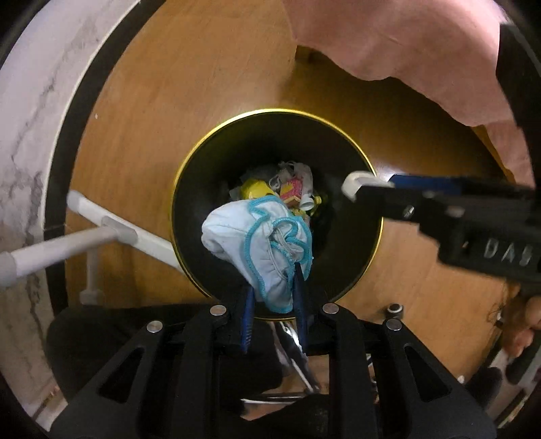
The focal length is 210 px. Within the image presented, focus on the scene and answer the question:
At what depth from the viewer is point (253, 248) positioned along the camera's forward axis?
10.0 centimetres

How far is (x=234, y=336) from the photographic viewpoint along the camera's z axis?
6.8 centimetres

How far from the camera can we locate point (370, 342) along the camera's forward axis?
61 millimetres

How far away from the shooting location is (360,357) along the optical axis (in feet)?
0.16

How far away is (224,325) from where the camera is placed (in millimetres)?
73

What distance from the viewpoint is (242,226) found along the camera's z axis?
10.3cm

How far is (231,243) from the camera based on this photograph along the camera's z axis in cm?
10.1

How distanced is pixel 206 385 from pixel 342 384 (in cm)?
3.7

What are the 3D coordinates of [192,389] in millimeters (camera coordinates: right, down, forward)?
(-21, 46, 41)

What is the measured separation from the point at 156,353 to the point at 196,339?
0.02 metres

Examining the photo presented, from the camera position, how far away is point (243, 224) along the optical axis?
10.4cm

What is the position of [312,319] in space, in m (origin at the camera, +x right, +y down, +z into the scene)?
(0.016, 0.038, 0.075)
